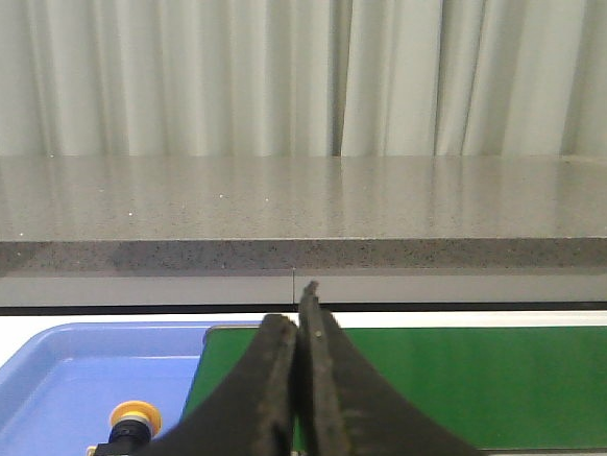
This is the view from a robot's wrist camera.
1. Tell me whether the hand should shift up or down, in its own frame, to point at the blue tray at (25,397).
Down.
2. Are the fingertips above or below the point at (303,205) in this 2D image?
Below.
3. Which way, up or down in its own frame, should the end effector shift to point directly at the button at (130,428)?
Down.
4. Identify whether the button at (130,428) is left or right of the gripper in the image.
Left.
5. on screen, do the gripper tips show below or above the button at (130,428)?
Above.
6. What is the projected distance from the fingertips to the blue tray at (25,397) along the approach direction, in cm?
27 cm.
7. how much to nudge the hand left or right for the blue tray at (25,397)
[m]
Left: 0.23 m.
